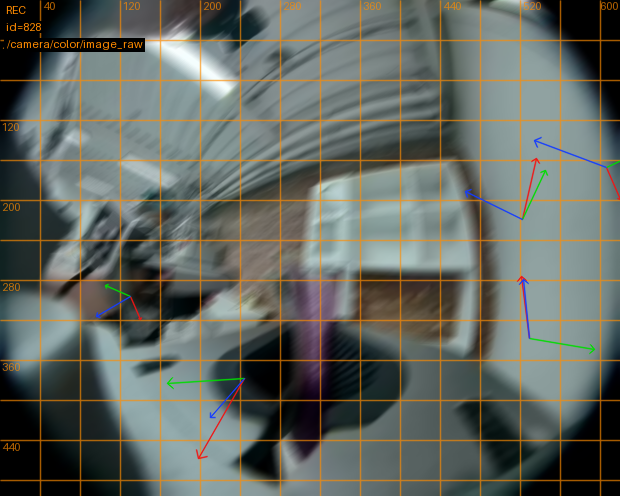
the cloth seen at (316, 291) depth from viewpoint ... 0.3 ft
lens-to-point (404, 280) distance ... 3.1 ft
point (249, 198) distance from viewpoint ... 7.8 ft
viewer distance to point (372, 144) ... 4.3 ft
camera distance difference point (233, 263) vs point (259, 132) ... 2.2 ft
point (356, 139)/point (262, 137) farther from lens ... point (262, 137)
